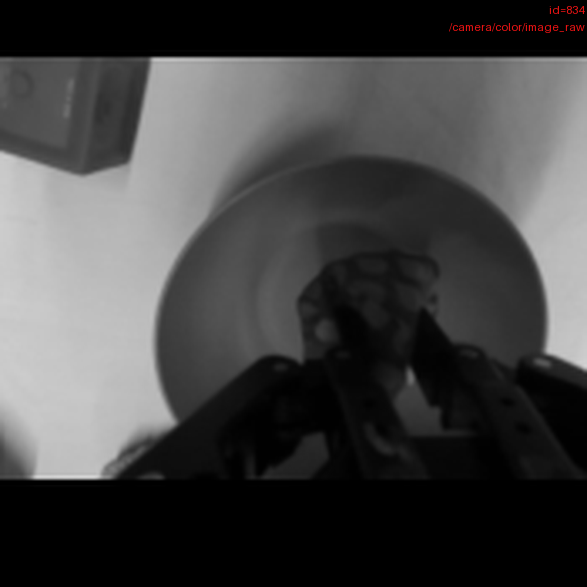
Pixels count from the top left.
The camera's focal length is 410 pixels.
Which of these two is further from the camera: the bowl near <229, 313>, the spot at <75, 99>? It's the bowl near <229, 313>.
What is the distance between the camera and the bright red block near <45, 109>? That's 15.6 centimetres.
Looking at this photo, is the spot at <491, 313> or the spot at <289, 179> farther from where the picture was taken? The farther one is the spot at <491, 313>.
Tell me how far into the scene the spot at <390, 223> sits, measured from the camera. Approximately 20.8 centimetres.
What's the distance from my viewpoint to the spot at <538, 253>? Depth: 22.7 centimetres.
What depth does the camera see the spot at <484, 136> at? Looks like 20.6 centimetres.
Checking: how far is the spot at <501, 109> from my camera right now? 20.1 centimetres from the camera.
